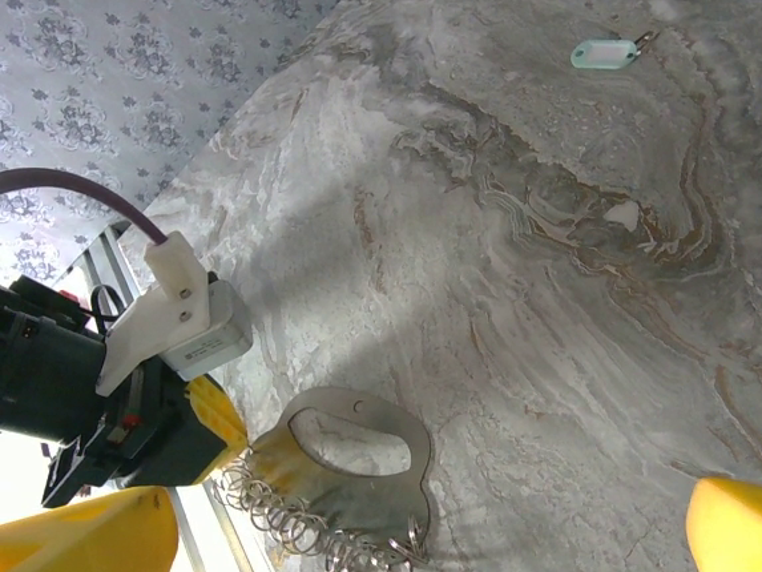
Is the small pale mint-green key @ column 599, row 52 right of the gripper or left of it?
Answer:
right
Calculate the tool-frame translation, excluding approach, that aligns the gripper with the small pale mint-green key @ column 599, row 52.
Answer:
0.12 m right; 0.08 m up
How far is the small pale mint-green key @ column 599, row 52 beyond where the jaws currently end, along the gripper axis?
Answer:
roughly 0.35 m
